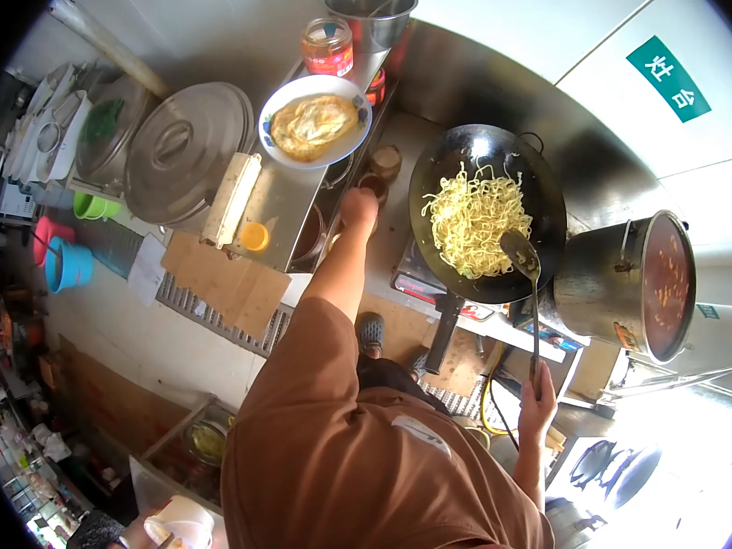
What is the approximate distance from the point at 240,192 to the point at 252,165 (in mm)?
40

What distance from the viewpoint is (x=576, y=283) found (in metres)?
0.577

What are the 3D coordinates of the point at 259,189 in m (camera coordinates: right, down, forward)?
(-0.161, -0.129, 0.393)

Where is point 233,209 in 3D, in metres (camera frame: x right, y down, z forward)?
(-0.183, -0.089, 0.352)

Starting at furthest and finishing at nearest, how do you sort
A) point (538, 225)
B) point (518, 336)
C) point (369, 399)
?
point (518, 336) > point (538, 225) > point (369, 399)

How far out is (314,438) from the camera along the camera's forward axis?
0.183 meters

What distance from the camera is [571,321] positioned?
0.631 m

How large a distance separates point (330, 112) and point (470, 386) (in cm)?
133.9

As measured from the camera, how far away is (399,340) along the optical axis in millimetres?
1272

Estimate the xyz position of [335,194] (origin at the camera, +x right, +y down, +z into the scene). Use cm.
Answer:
(-6.7, -17.6, 60.3)

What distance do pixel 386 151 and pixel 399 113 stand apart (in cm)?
17.0

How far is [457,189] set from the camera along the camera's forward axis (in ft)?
1.951

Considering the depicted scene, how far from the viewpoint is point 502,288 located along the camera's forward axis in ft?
1.853

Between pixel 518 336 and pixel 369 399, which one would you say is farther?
pixel 518 336

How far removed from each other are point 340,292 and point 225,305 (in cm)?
111.4

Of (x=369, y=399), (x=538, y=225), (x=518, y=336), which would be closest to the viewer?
(x=369, y=399)

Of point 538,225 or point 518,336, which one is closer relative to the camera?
point 538,225

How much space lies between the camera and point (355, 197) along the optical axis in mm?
536

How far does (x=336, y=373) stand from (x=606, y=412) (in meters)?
1.396

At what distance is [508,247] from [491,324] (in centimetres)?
39.3

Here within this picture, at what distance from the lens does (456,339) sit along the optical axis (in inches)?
51.95

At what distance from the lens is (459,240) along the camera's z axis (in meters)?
0.588
